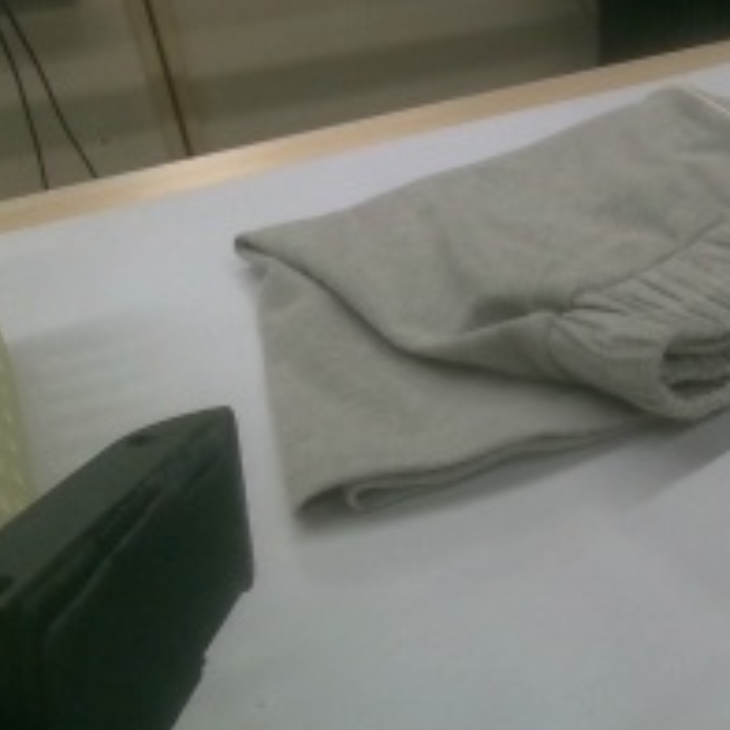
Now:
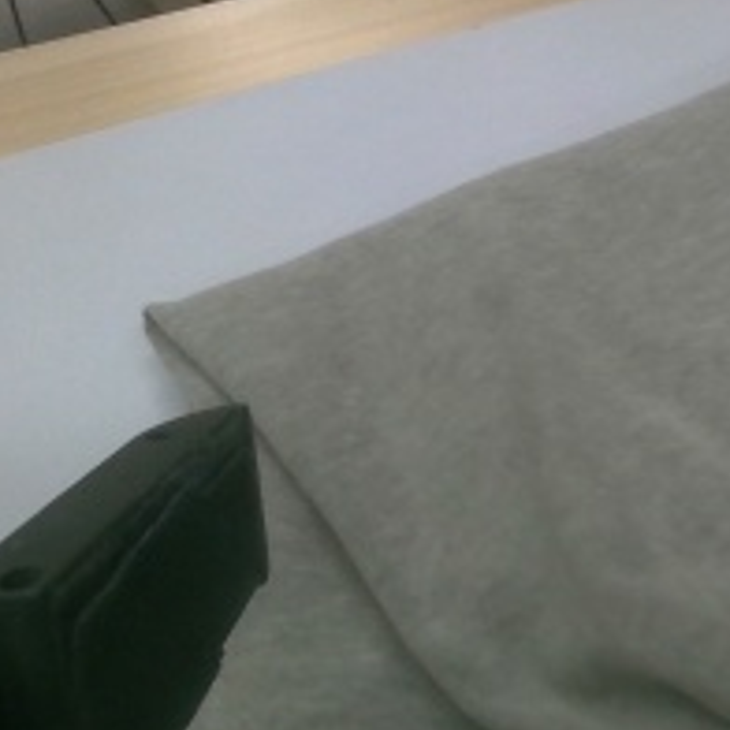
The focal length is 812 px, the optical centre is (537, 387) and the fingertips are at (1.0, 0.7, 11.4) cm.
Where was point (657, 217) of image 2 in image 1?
[518, 183]
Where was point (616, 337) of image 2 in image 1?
[492, 224]
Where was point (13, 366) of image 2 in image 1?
[156, 271]
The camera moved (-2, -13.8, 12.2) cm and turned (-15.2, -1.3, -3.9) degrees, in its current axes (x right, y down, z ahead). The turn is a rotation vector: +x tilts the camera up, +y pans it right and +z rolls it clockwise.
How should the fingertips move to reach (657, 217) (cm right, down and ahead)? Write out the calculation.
In image 1: (518, 183)
Lens distortion: small
Corrected for the turn = (518, 183) rotated by (15.2, 1.3, 3.9) degrees = (559, -69)
Disparity in y = -69 - 217 = -286 px
Pixels from centre = -69 - 387 = -456 px
Depth = (focal length * move down - pixels from centre * move ahead) / disparity = (812 * (-13.8) - (-456) * 12.2) / (-286) = (-11205.6 - (-5563.2)) / (-286) = -5642.4 / (-286) = 19.7 cm
Right of the camera = (x - centre x) * depth / focal length = (657 - 537) * 19.7 / 812 = 2.9 cm
Down from the camera = (y - centre y) * depth / focal length = (217 - 387) * 19.7 / 812 = -4.1 cm
From the fingertips = (right, down, depth) - fingertips = (2.9, -4.1, 19.7) - (1.0, 0.7, 11.4) = (1.9, -4.8, 8.3) cm
Between the fingers? no
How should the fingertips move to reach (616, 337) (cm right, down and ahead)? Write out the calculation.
In image 1: (492, 224)
Lens distortion: small
Corrected for the turn = (492, 224) rotated by (15.2, 1.3, 3.9) degrees = (527, -21)
Disparity in y = -21 - 337 = -358 px
Pixels from centre = -21 - 387 = -408 px
Depth = (focal length * move down - pixels from centre * move ahead) / disparity = (812 * (-13.8) - (-408) * 12.2) / (-358) = (-11205.6 - (-4977.6)) / (-358) = -6228 / (-358) = 17.4 cm
Right of the camera = (x - centre x) * depth / focal length = (616 - 537) * 17.4 / 812 = 1.7 cm
Down from the camera = (y - centre y) * depth / focal length = (337 - 387) * 17.4 / 812 = -1.1 cm
From the fingertips = (right, down, depth) - fingertips = (1.7, -1.1, 17.4) - (1.0, 0.7, 11.4) = (0.7, -1.8, 6.0) cm
Between the fingers? no
